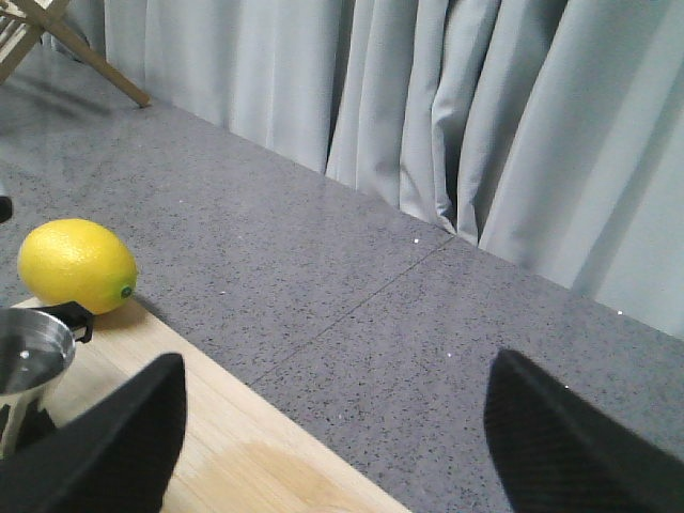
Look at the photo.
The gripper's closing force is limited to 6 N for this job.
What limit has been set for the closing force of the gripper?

6 N

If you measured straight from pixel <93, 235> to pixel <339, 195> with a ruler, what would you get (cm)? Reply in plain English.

About 34.6 cm, straight-line.

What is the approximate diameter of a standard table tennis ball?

A standard table tennis ball is approximately 40 millimetres in diameter.

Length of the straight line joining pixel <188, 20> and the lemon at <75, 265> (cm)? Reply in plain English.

Straight line: 53.0 cm.

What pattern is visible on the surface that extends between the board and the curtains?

Fine speckles

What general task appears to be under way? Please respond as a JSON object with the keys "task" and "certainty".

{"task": "tabletop object manipulation with a gripper", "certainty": "moderate"}

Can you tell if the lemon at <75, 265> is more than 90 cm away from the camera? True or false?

false

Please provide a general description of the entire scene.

A yellow, lemon-shaped object and a shiny metallic cup-like object sit at the left, by a light wooden board on a grey surface. Grey curtains hang in the background, and two dark, blurred gripper fingers appear near the bottom of the view.

